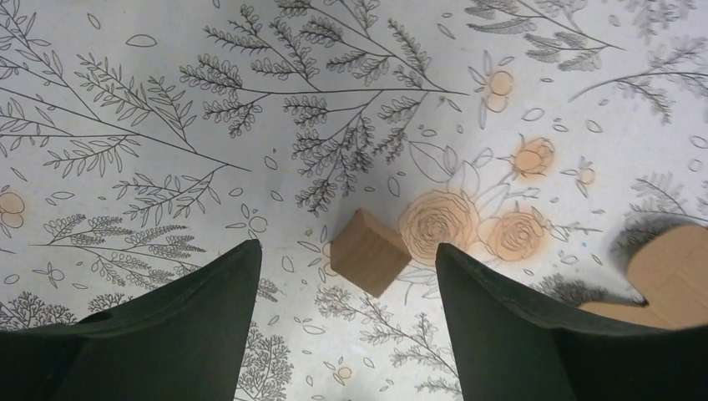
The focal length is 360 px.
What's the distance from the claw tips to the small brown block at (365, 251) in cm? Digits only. 0.7
